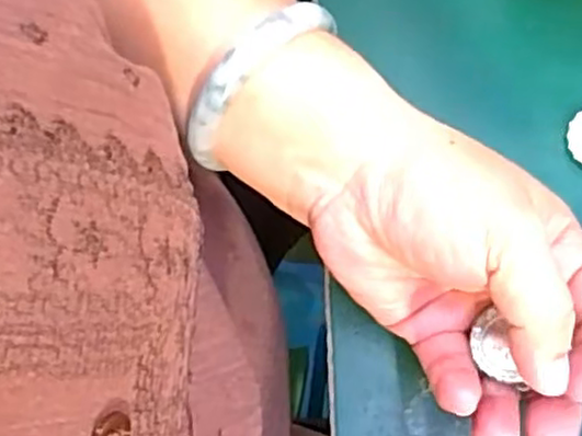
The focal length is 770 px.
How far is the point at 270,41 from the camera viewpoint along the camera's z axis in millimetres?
247

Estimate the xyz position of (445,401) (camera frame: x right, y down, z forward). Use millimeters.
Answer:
(48, 57, 232)

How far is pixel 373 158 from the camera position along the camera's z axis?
0.238m

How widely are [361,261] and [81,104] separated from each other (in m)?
0.102

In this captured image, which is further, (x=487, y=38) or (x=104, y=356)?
(x=487, y=38)

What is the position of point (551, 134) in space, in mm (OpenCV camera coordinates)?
(107, -34, 309)

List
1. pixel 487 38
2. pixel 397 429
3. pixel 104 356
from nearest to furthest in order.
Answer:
pixel 104 356 < pixel 397 429 < pixel 487 38

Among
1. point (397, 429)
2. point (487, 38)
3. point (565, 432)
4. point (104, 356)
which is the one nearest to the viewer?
point (104, 356)

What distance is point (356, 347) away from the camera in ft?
0.953

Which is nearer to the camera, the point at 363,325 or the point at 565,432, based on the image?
the point at 565,432

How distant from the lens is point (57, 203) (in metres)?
0.174

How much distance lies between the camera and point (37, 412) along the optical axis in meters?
0.165

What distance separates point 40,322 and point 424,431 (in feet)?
0.554

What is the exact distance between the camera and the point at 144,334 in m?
0.190

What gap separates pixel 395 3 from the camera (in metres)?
0.330

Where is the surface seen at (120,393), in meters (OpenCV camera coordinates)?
(-0.040, 0.041, 0.180)

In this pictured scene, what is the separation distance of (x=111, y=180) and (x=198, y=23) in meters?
0.087

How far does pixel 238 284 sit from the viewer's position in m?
0.335

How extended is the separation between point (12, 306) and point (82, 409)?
0.028 meters

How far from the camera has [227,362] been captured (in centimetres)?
27.2

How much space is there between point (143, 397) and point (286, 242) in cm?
34.5

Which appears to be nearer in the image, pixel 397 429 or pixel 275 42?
pixel 275 42

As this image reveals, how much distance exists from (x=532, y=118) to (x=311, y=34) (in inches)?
4.30
